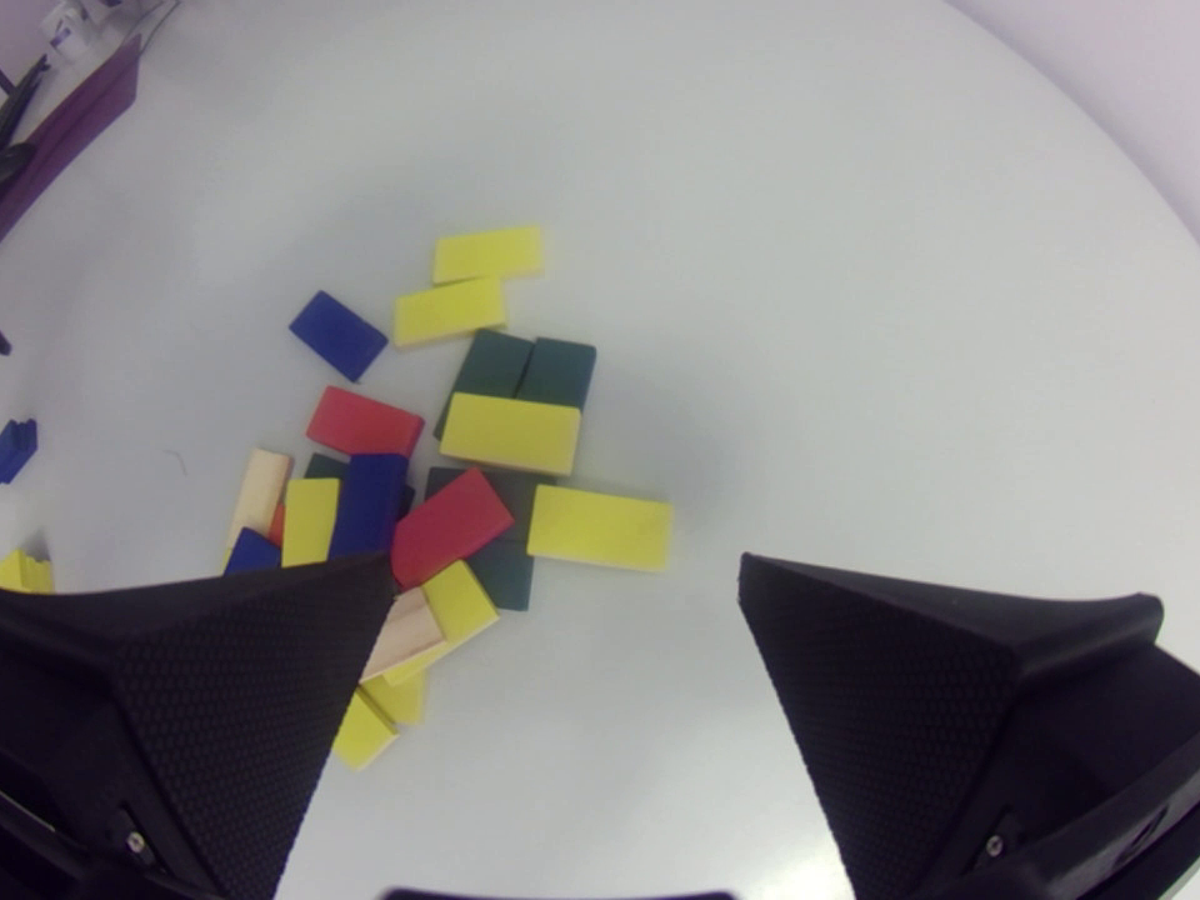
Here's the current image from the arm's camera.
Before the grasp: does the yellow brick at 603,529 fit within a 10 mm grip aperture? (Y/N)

N

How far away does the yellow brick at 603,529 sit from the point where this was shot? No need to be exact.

168 mm

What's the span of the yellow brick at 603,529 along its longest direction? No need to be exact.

41 mm

